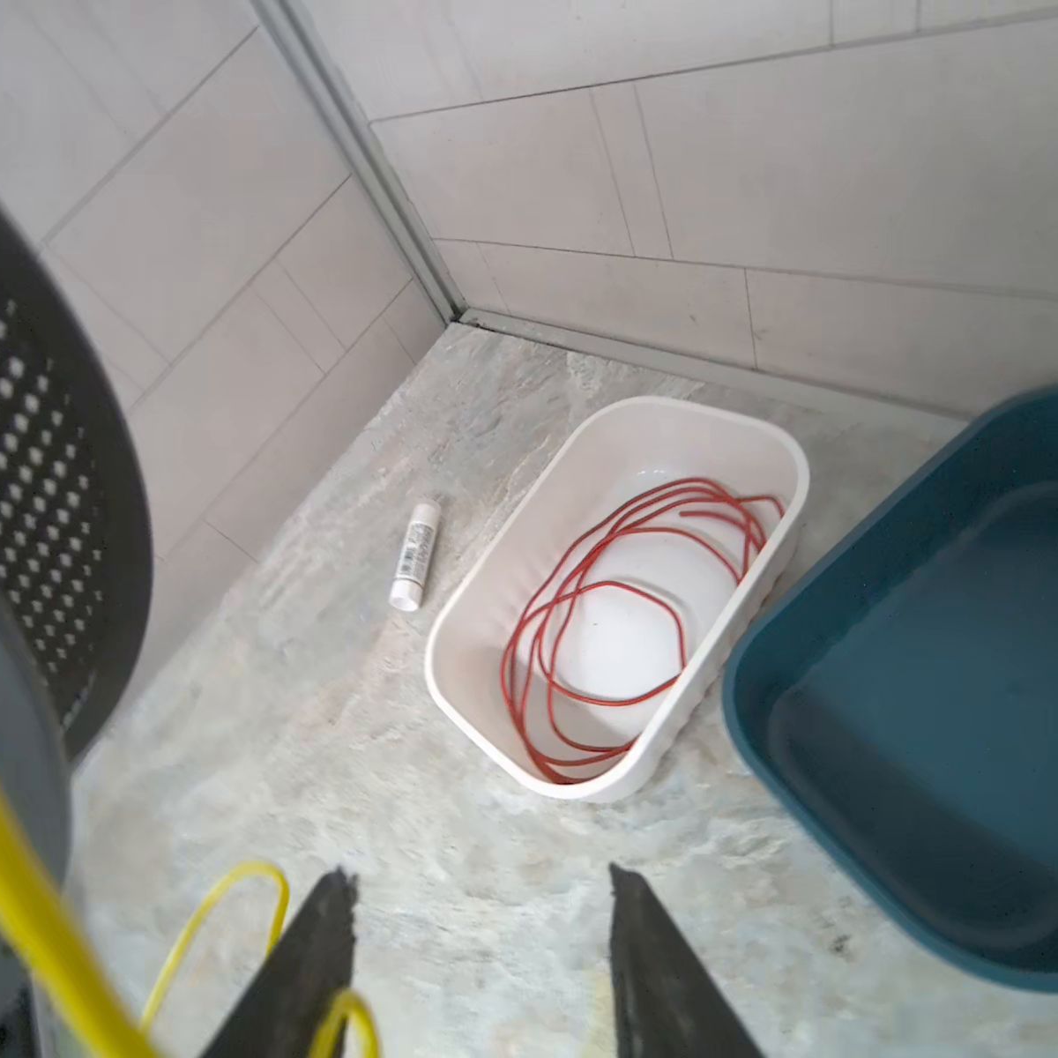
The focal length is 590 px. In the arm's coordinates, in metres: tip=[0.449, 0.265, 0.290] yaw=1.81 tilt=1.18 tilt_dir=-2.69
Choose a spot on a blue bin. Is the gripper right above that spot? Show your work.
Blue bin: pixel (1043, 703)
Spot straight below the gripper: (727, 1014)
Offset right in the image: about 0.173 m
Offset up in the image: about 0.107 m
Image right, in the arm's axes = (cos(yaw), sin(yaw)) = (cos(1.81), sin(1.81)) = (-0.237, 0.972)
Image up, in the arm's axes = (-sin(yaw), cos(yaw)) = (-0.972, -0.237)
Move = offset right * image right + offset up * image up = 0.173 * (-0.237, 0.972) + 0.107 * (-0.972, -0.237) = (-0.145, 0.143) m
New position = tip + move = (0.449, 0.265) + (-0.145, 0.143) = (0.304, 0.408) m
Distance to move = sqrt((-0.145)^2 + 0.143^2) = 0.204 m
Lined up (within 0.02 m)? 0.204 >= 0.02, so no
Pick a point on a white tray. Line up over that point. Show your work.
White tray: pixel (644, 443)
Spot straight below the gripper: (727, 1014)
Offset right in the image: about 0.029 m (measured parallel to the ground, though from here the point appears left of the landing spot)
Offset up in the image: about 0.317 m
Image right, in the arm's axes = (cos(yaw), sin(yaw)) = (cos(1.81), sin(1.81)) = (-0.237, 0.972)
Image up, in the arm's axes = (-sin(yaw), cos(yaw)) = (-0.972, -0.237)
Move = offset right * image right + offset up * image up = 0.029 * (-0.237, 0.972) + 0.317 * (-0.972, -0.237) = (-0.315, -0.047) m
New position = tip + move = (0.449, 0.265) + (-0.315, -0.047) = (0.134, 0.218) m
Distance to move = sqrt((-0.315)^2 + (-0.047)^2) = 0.318 m
Lined up already (within 0.02 m)? 0.318 >= 0.02, so no
